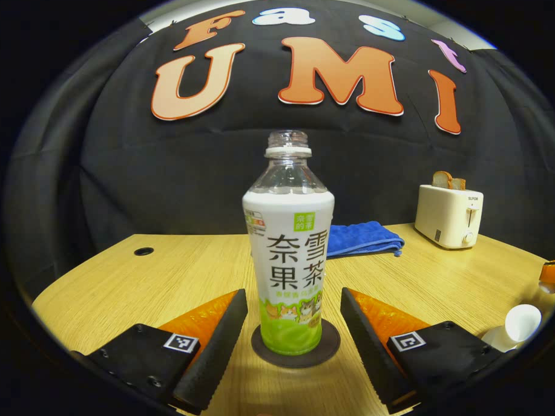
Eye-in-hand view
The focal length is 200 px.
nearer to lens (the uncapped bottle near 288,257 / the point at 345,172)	the uncapped bottle near 288,257
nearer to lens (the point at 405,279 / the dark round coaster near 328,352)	the dark round coaster near 328,352
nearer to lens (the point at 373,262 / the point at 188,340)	the point at 188,340
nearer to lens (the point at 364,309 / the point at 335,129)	the point at 364,309
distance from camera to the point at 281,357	14.0 cm
